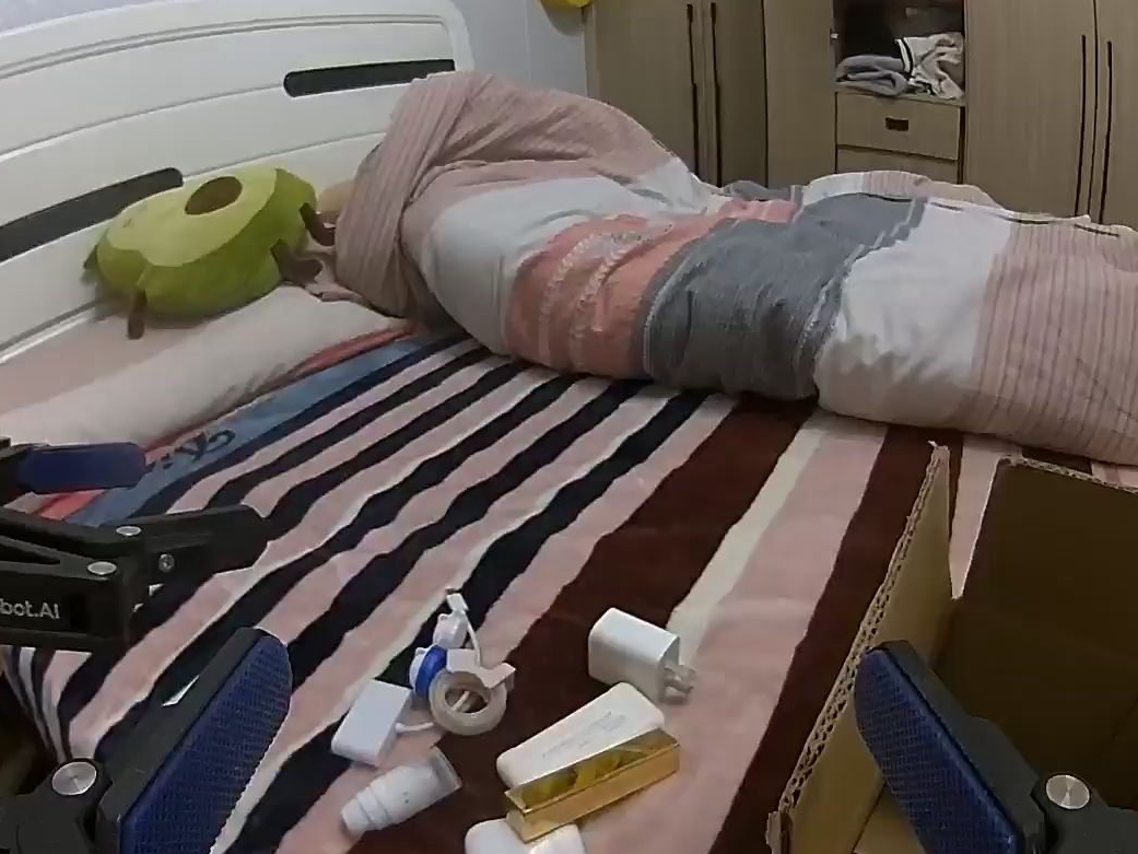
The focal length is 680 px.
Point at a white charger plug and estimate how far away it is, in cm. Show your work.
Pixel: (632, 652)
Opposite edges: (587, 637), (692, 678)
Apparent size = sqrt((692 - 587)**2 + (678 - 637)**2) = 113 px
Physical size ~ 6.0 cm
Distance = focal length * physical size / apparent size = 680 * 6.0 / 113 = 36.1 cm
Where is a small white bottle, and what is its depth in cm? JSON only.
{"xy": [398, 787], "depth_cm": 28.8}
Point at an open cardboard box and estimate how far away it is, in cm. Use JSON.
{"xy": [1114, 687], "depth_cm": 18.2}
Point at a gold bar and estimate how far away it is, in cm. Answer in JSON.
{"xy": [594, 784], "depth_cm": 28.3}
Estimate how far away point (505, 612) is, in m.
0.414
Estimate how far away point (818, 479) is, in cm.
51.7
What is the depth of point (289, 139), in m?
1.169
